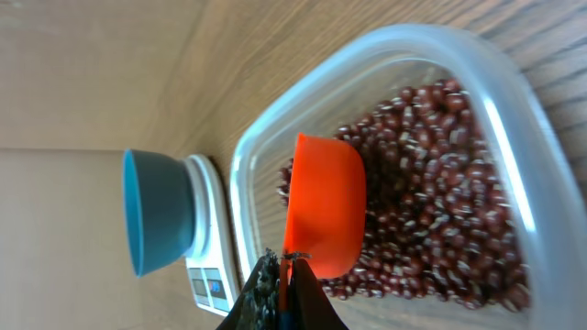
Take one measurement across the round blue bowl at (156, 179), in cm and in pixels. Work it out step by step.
Real span ≈ 14.0 cm
Edge pixels: (154, 153), (163, 266)
Apparent span = √((163 − 154)² + (266 − 153)²) = 113 px
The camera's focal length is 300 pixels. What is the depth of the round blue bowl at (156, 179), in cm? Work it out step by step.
Depth = focal length × real span / apparent span = 300 × 14.0 / 113 = 37.2 cm
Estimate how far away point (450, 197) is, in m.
0.12
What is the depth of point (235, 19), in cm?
35.1
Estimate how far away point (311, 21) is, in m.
0.24
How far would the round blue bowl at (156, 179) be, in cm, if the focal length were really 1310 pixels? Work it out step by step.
Depth = focal length × real span / apparent span = 1310 × 14.0 / 113 = 162.3 cm
